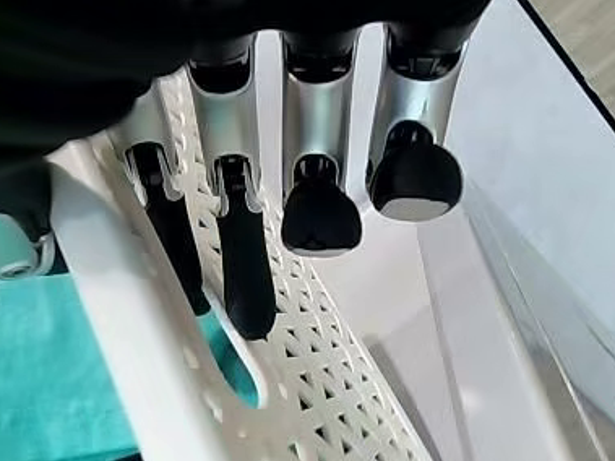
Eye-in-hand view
Distance of point (424, 145) from the lens in mm? Just the number.
115

which one is more distant point (129, 349) or point (164, 164)
point (164, 164)

How much is the distance from point (239, 83) to point (129, 349) in mm? Just the number.
60

If you measured straight from point (164, 164) to point (189, 424) with a ruler, what would you get in mm? Just the number.
63

How far back from the lens is point (239, 83) in mm? Just the number.
109

If I'm looking through this camera, how far away is point (189, 424) in mm? Just the number.
70

Give me the range from the camera to point (120, 51). Report lengths in mm. Just the number.
64

What's the distance from my viewpoint to point (13, 206) in mm? Just the number.
81

